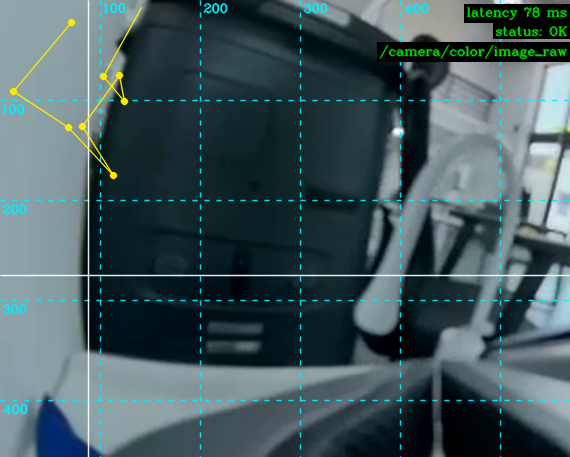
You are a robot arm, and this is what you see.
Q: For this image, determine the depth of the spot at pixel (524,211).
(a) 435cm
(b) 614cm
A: (a)
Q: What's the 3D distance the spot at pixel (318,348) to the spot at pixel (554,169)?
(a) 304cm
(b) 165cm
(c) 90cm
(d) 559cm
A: (d)
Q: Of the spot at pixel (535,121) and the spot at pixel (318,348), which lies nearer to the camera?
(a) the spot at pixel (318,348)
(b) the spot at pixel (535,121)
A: (a)
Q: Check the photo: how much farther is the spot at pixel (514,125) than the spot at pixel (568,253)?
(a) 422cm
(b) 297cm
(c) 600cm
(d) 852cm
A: (a)
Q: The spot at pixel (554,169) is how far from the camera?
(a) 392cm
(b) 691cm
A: (a)
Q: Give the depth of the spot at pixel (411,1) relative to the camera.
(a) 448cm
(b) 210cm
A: (a)
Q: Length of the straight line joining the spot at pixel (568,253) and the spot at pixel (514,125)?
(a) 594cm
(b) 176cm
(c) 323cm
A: (a)
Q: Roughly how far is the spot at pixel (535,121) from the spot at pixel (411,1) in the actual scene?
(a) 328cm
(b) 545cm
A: (a)
